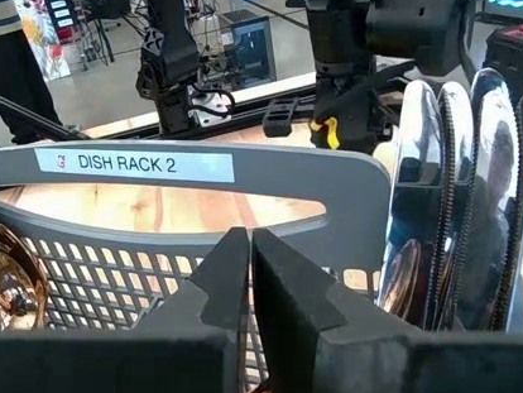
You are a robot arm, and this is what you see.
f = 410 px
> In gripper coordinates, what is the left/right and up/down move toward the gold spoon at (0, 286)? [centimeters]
The gripper should go 12.5 cm left and 7.7 cm down.
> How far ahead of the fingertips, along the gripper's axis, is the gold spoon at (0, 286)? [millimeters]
89 mm ahead.
